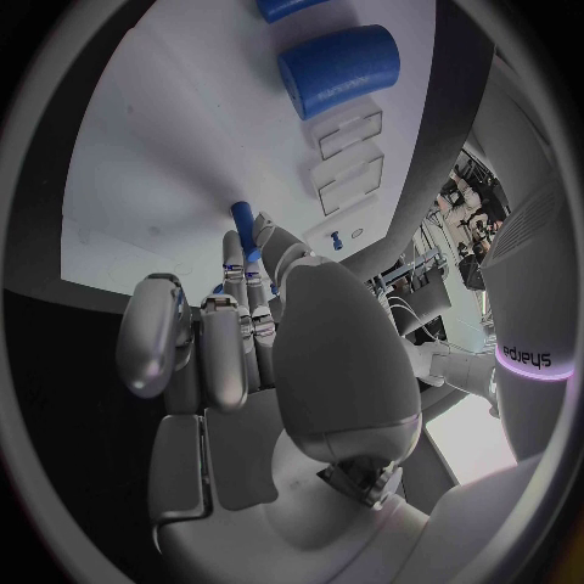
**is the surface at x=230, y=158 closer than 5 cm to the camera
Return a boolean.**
false

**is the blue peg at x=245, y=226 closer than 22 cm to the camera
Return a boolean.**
true

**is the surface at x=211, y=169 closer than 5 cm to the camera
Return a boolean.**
false

